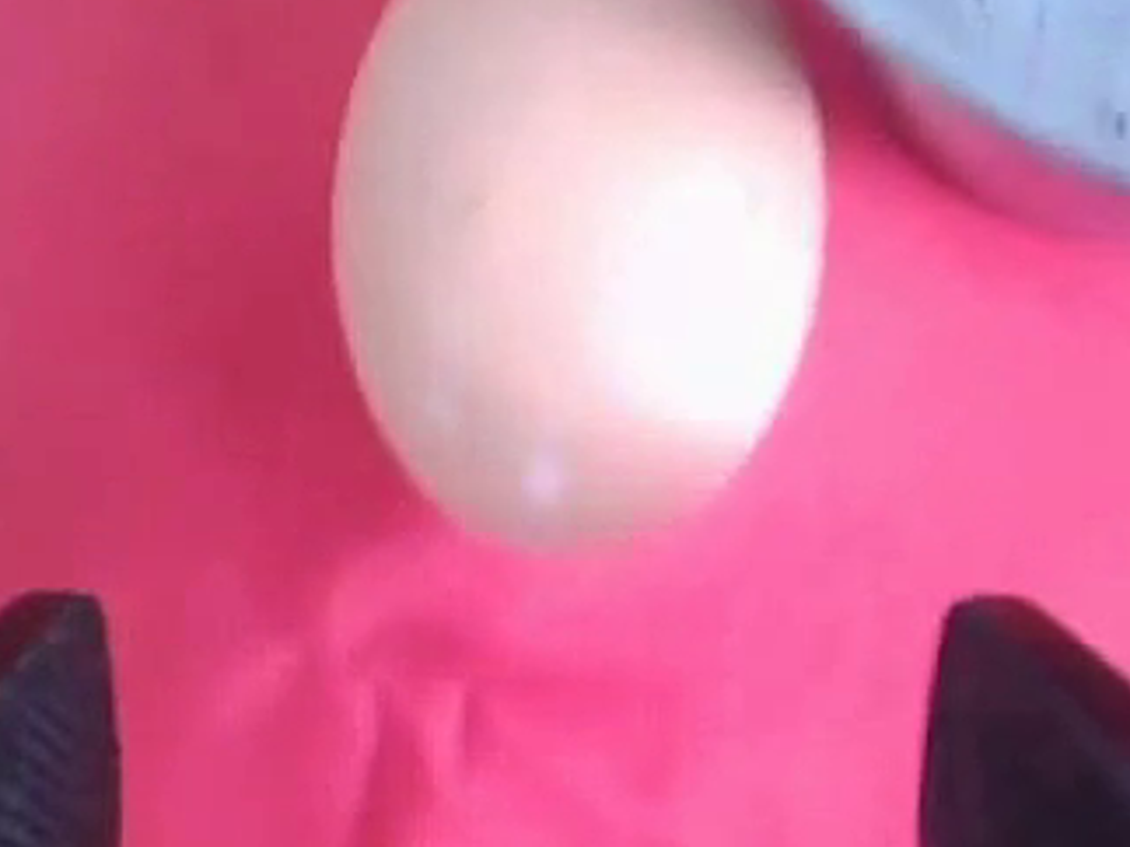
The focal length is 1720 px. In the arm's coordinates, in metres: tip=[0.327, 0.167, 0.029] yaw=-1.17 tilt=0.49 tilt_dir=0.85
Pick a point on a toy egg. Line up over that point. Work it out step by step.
Toy egg: pixel (578, 201)
Spot straight below the gripper: (604, 616)
Error right in the image ≈ 0.003 m
Error up in the image ≈ 0.037 m
Image right, in the arm's axes = (cos(yaw), sin(yaw)) = (cos(-1.17), sin(-1.17)) = (0.390, -0.921)
Image up, in the arm's axes = (-sin(yaw), cos(yaw)) = (0.921, 0.390)
Move = error right × image right + error up × image up = 0.003 × (0.390, -0.921) + 0.037 × (0.921, 0.390) = (0.035, 0.012) m
New position = tip + move = (0.327, 0.167) + (0.035, 0.012) = (0.362, 0.179) m
Length of the move = √(0.035² + 0.012²) = 0.037 m
Lined up before the move (within 0.02 m)? 0.037 ≥ 0.02, so no
